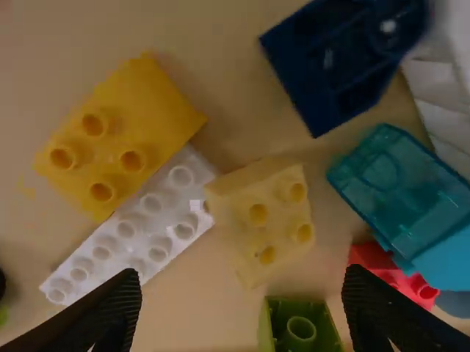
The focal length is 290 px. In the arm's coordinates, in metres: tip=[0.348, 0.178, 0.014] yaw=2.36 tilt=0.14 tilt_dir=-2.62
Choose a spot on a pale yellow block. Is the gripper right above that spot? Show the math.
Pale yellow block: at (258, 221)
Where the gripper would land: (241, 261)
Gap right in the image ≈ 0.007 m
Gap up in the image ≈ 0.016 m
Image right, in the arm's axes = (cos(yaw), sin(yaw)) = (cos(2.36), sin(2.36)) = (-0.710, 0.704)
Image up, in the arm's axes = (-sin(yaw), cos(yaw)) = (-0.704, -0.710)
Move = gap right · image right + gap up · image up = 0.007 · (-0.710, 0.704) + 0.016 · (-0.704, -0.710) = (-0.016, -0.006) m
Goal = tip + move = (0.348, 0.178) + (-0.016, -0.006) = (0.332, 0.172) m
Distance to move = √((-0.016)² + (-0.006)²) = 0.017 m
Lined up (within 0.02 m)? 0.017 < 0.02, so yes
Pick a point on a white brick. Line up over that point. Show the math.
White brick: at (140, 228)
Where the gripper would land: (241, 261)
Gap right in the image ≈ -0.042 m
Gap up in the image ≈ 0.005 m
Image right, in the arm's axes = (cos(yaw), sin(yaw)) = (cos(2.36), sin(2.36)) = (-0.710, 0.704)
Image up, in the arm's axes = (-sin(yaw), cos(yaw)) = (-0.704, -0.710)
Move = gap right · image right + gap up · image up = -0.042 · (-0.710, 0.704) + 0.005 · (-0.704, -0.710) = (0.026, -0.033) m
Goal = tip + move = (0.348, 0.178) + (0.026, -0.033) = (0.374, 0.145) m
Distance to move = √(0.026² + (-0.033)²) = 0.042 m
Already lined up (within 0.02 m)? 0.042 ≥ 0.02, so no
